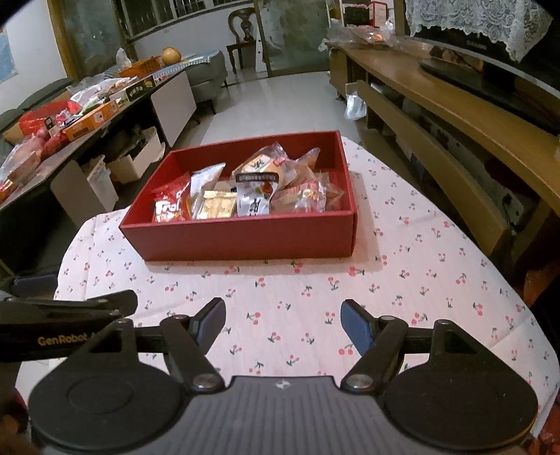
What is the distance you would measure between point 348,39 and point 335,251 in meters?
1.07

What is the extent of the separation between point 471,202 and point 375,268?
0.583 ft

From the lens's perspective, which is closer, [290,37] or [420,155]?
[420,155]

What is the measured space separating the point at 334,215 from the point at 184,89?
56.83 inches

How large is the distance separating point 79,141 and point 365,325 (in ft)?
2.57

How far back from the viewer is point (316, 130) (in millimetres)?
1164

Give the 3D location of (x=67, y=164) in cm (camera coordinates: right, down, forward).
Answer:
(-50.2, -18.5, 43.3)

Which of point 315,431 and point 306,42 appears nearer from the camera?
point 315,431

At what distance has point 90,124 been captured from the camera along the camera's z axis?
53.5cm

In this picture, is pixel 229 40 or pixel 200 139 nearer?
pixel 200 139

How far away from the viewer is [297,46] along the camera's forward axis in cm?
207.0

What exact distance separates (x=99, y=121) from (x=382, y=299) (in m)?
0.82

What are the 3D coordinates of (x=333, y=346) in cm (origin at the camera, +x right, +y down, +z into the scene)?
(4.8, 9.6, 22.6)

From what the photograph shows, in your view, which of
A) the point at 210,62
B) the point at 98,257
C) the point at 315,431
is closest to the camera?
the point at 315,431

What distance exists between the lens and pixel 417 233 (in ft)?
0.98

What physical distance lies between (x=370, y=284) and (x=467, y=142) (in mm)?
313

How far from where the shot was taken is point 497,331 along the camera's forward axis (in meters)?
0.19

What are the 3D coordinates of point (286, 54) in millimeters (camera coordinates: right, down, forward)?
(45, -1919, 2148)

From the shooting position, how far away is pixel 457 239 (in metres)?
0.28

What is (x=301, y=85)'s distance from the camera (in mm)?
1794

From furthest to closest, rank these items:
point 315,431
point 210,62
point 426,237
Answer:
point 210,62
point 426,237
point 315,431

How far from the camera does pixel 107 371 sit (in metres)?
0.05

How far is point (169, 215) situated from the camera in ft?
1.05
